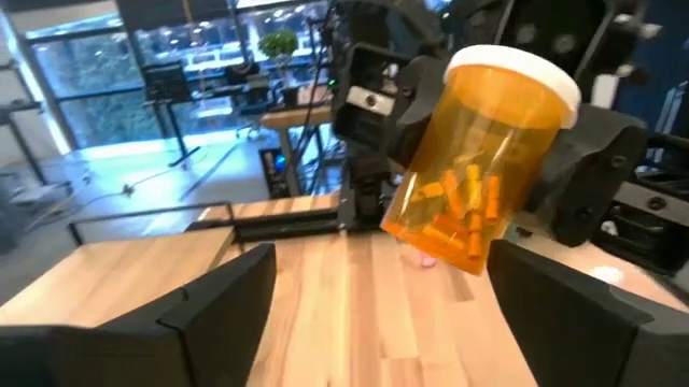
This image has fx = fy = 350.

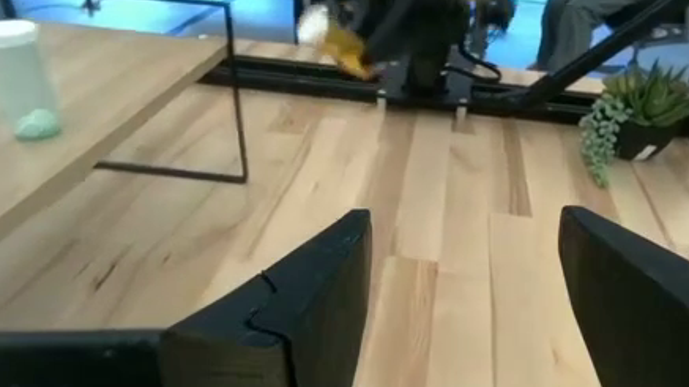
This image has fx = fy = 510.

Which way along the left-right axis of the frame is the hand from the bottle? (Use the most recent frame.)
right

